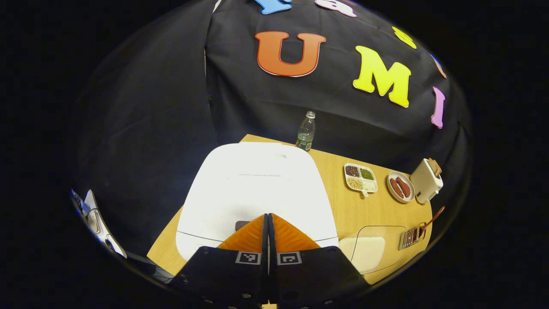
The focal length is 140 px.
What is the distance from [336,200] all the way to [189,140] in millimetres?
756

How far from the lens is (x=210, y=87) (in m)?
0.57

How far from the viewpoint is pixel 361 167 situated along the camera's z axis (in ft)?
1.65

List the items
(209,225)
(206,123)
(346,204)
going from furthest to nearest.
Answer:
(206,123)
(346,204)
(209,225)

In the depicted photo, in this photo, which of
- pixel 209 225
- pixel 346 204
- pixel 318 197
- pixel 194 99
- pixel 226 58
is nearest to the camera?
pixel 209 225

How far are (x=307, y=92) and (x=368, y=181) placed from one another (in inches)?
18.78

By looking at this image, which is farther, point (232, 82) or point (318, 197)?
point (232, 82)

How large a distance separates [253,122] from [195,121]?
31.6 centimetres

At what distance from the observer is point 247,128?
0.69 metres

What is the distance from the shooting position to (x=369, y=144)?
57.8 cm

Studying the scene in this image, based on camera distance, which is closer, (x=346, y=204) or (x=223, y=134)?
(x=346, y=204)

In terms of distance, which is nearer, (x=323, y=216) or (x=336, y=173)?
(x=323, y=216)

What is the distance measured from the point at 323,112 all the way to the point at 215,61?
1.868ft

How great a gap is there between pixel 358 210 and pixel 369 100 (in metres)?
0.51

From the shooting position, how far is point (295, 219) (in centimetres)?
17.3

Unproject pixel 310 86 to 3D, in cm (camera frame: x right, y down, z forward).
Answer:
(15.4, -33.1, 48.6)

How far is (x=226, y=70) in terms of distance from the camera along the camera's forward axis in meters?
0.48

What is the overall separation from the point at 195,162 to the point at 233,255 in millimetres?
818

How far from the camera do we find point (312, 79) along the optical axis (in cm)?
46.4

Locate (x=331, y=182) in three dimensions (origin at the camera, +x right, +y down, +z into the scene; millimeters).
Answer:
(203, 102, 446)

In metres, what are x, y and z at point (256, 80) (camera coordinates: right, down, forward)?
(-0.074, -0.378, 0.511)

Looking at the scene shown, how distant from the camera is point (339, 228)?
30.0 cm

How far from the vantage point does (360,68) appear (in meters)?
0.37
